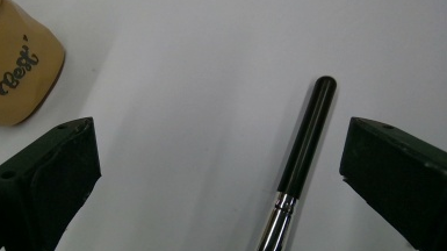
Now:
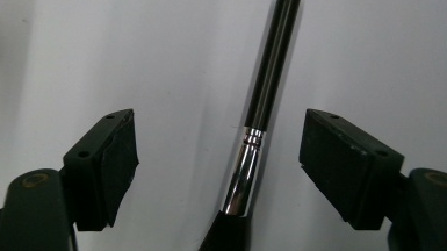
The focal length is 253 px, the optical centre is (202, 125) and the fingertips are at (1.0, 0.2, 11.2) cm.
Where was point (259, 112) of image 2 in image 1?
[293, 178]
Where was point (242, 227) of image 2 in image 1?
out of view
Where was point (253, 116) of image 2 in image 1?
[287, 182]
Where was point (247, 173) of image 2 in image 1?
[276, 241]
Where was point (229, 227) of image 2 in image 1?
out of view
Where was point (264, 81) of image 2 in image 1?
[299, 151]
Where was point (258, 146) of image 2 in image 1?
[289, 214]
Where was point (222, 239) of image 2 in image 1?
out of view
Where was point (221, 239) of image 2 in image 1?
out of view
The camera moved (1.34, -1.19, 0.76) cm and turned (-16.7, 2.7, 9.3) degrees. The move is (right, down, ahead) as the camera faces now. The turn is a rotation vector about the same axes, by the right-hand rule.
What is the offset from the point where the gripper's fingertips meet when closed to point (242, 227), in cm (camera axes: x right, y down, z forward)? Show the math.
Same point in image 1: out of view, so can't triangulate
Estimated depth ≈ 13.3 cm
Right of the camera = (x − centre x) × depth / focal length = (242 − 202) × 13.3 / 253 = 2.1 cm
Down from the camera = (y − centre y) × depth / focal length = (227 − 125) × 13.3 / 253 = 5.4 cm
Offset = (right, down, depth) − fingertips = (2.1, 5.4, 13.3) − (1.0, 0.2, 11.2) = (1.1, 5.2, 2.1) cm
Is that point where the fingertips would close? no
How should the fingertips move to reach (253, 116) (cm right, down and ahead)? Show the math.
Same point in image 1: (287, 182)
Lens distortion: small
With the camera's turn undone = (287, 182) rotated by (16.7, -2.7, -9.3) degrees = (275, 94)
Parallax in x = 275 − 253 = 22 px
Pixels from centre = 275 − 202 = 73 px
Depth = (focal length × move right − pixels from centre × move ahead) / parallax = (253 × 1.34 − 73 × 0.76) / 22 = (339.02 − 55.48) / 22 = 283.54 / 22 = 12.9 cm
Right of the camera = (x − centre x) × depth / focal length = (253 − 202) × 12.9 / 253 = 2.6 cm
Down from the camera = (y − centre y) × depth / focal length = (116 − 125) × 12.9 / 253 = -0.5 cm
Offset = (right, down, depth) − fingertips = (2.6, -0.5, 12.9) − (1.0, 0.2, 11.2) = (1.6, -0.7, 1.7) cm
Is that point where the fingertips would close? no
